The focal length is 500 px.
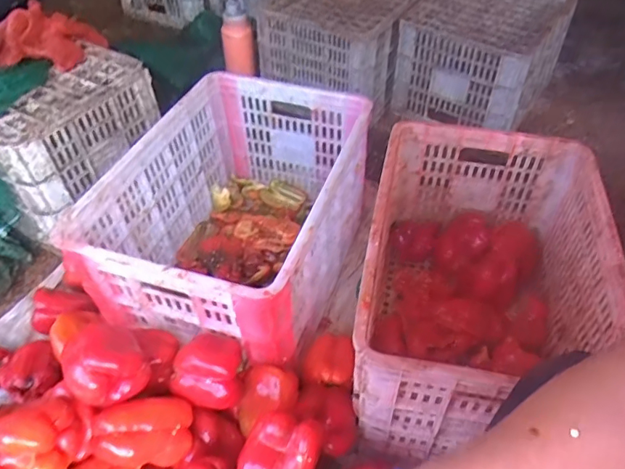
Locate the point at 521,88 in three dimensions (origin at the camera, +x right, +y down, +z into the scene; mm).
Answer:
(533, -373, 1234)

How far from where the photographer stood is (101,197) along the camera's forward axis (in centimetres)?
80.3

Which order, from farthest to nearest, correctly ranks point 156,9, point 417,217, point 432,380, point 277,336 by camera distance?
point 156,9, point 417,217, point 277,336, point 432,380

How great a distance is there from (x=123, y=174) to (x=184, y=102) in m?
0.20

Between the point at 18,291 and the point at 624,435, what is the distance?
105.1 centimetres

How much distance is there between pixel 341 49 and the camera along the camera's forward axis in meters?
1.19

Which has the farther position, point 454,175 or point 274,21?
point 274,21

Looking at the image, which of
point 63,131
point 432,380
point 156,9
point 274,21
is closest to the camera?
point 432,380

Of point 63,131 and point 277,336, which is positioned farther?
point 63,131

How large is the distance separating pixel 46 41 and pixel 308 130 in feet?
1.79

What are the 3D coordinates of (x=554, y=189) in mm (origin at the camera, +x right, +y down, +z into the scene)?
(477, -88, 952)

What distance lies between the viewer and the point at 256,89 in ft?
3.33

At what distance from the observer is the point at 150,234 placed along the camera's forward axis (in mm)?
946

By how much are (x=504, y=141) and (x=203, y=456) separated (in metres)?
0.73

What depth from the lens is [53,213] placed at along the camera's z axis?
1008mm

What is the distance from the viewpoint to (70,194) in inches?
40.03

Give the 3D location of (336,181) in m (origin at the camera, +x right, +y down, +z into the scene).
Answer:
(0.040, -0.087, 0.813)

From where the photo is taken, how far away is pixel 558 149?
88.4 centimetres

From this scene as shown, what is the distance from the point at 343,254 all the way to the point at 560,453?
29.90 inches

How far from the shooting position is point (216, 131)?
108.8 centimetres

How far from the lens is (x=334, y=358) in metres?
0.82

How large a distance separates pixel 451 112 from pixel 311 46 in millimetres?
395
